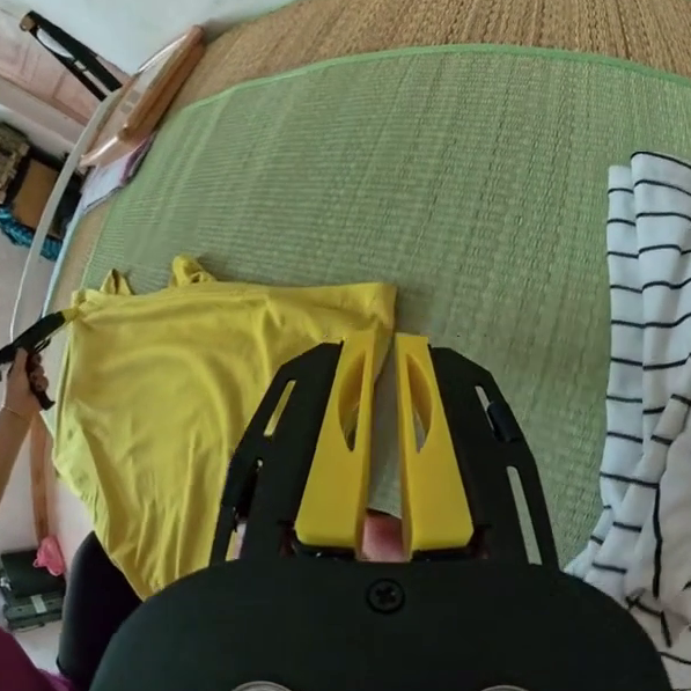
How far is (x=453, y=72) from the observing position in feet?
0.782

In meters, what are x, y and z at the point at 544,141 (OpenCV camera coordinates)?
(0.151, -0.162, 0.194)

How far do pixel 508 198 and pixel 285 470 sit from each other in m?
0.231

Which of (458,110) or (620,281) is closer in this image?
(620,281)

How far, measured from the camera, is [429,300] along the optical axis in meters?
0.223

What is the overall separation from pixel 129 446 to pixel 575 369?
483 mm

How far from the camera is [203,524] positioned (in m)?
0.274

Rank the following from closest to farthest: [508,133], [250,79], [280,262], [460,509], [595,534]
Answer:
[460,509] < [595,534] < [508,133] < [280,262] < [250,79]

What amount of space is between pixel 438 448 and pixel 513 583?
1.44 inches

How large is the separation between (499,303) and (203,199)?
381 millimetres

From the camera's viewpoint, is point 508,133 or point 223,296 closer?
point 508,133

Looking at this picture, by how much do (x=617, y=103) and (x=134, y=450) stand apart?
629 millimetres

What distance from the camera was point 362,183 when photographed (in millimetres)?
266

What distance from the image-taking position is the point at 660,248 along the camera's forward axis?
12.5 cm

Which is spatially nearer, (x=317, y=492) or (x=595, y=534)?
(x=317, y=492)

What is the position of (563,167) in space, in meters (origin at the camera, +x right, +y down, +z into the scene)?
(0.159, -0.135, 0.186)

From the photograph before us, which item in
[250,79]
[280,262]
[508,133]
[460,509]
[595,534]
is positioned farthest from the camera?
[250,79]

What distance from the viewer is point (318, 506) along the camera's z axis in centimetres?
6.5

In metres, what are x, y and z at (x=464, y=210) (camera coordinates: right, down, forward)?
(0.087, -0.102, 0.219)

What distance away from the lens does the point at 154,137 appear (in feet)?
1.770

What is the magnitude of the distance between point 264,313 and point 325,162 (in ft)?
0.520

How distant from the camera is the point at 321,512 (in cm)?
6.4

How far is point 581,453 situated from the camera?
15.7 centimetres
